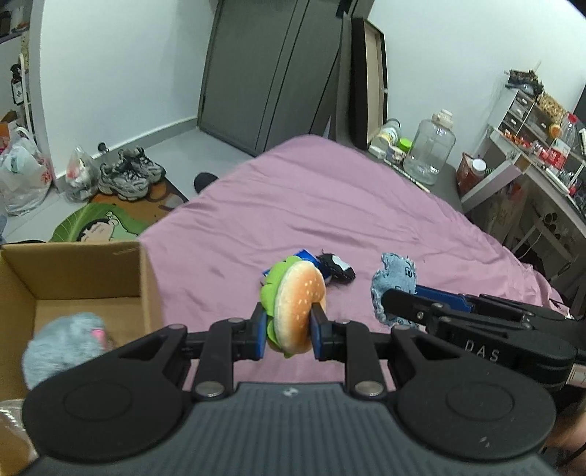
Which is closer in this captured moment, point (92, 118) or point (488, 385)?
point (488, 385)

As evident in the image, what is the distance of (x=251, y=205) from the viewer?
405mm

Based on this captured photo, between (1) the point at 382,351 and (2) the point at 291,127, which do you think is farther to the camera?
(2) the point at 291,127

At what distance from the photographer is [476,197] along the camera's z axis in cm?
68.6

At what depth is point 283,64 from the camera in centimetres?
106.8

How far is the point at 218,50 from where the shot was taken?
116.0cm

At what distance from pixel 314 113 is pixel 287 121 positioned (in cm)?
14.9

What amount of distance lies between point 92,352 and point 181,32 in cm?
141.3

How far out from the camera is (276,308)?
136mm

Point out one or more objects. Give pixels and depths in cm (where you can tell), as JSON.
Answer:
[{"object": "plush hamburger", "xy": [296, 306], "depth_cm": 13.6}, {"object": "grey furry toy", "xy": [66, 341], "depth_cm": 15.2}, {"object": "denim plush", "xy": [394, 282], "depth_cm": 19.9}, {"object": "blue tissue pack", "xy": [304, 255]}, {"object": "small black-and-white soft toy", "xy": [336, 270], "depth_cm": 33.2}, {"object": "open cardboard box", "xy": [84, 271], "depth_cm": 20.0}]

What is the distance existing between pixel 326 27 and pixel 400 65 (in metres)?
0.352

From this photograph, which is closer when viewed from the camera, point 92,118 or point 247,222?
point 247,222

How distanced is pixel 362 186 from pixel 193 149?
44.13 inches

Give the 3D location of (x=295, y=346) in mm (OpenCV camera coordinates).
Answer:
(3, 52, 134)

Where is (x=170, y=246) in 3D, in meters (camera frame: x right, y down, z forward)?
(-0.149, 0.002, 0.321)

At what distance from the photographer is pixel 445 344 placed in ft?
0.258

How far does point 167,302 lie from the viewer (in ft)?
0.909

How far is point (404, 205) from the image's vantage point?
0.525 metres
